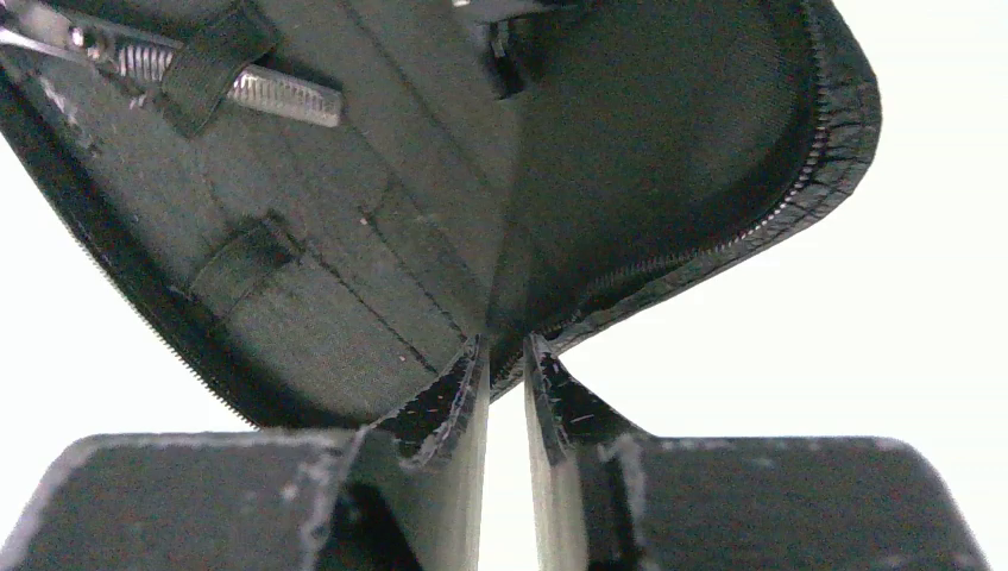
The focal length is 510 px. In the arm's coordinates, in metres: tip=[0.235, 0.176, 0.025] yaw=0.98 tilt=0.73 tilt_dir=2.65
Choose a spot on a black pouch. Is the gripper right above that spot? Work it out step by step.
Black pouch: pixel (579, 149)
Going straight down, the gripper lands at: (509, 337)
Offset right in the image ≈ 0.021 m
Offset up in the image ≈ 0.056 m
Image right, in the arm's axes = (cos(yaw), sin(yaw)) = (cos(0.98), sin(0.98)) = (0.557, 0.830)
Image up, in the arm's axes = (-sin(yaw), cos(yaw)) = (-0.830, 0.557)
Move = offset right × image right + offset up × image up = 0.021 × (0.557, 0.830) + 0.056 × (-0.830, 0.557) = (-0.035, 0.049) m
Goal = tip + move = (0.235, 0.176) + (-0.035, 0.049) = (0.200, 0.225) m
Length of the move = √((-0.035)² + 0.049²) = 0.060 m
Lined up (within 0.02 m)? 0.060 ≥ 0.02, so no
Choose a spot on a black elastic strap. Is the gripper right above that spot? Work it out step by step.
Black elastic strap: pixel (235, 38)
Going straight down, the gripper lands at: (509, 337)
Offset right in the image ≈ -0.077 m
Offset up in the image ≈ 0.088 m
Image right, in the arm's axes = (cos(yaw), sin(yaw)) = (cos(0.98), sin(0.98)) = (0.557, 0.830)
Image up, in the arm's axes = (-sin(yaw), cos(yaw)) = (-0.830, 0.557)
Move = offset right × image right + offset up × image up = -0.077 × (0.557, 0.830) + 0.088 × (-0.830, 0.557) = (-0.116, -0.015) m
Goal = tip + move = (0.235, 0.176) + (-0.116, -0.015) = (0.119, 0.161) m
Length of the move = √((-0.116)² + (-0.015)²) = 0.117 m
Lined up (within 0.02 m)? 0.117 ≥ 0.02, so no
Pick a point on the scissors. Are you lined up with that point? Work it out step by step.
Scissors: pixel (79, 38)
Going straight down, the gripper lands at: (509, 337)
Offset right in the image ≈ -0.124 m
Offset up in the image ≈ 0.089 m
Image right, in the arm's axes = (cos(yaw), sin(yaw)) = (cos(0.98), sin(0.98)) = (0.557, 0.830)
Image up, in the arm's axes = (-sin(yaw), cos(yaw)) = (-0.830, 0.557)
Move = offset right × image right + offset up × image up = -0.124 × (0.557, 0.830) + 0.089 × (-0.830, 0.557) = (-0.143, -0.053) m
Goal = tip + move = (0.235, 0.176) + (-0.143, -0.053) = (0.092, 0.123) m
Length of the move = √((-0.143)² + (-0.053)²) = 0.153 m
Lined up (within 0.02 m)? 0.153 ≥ 0.02, so no
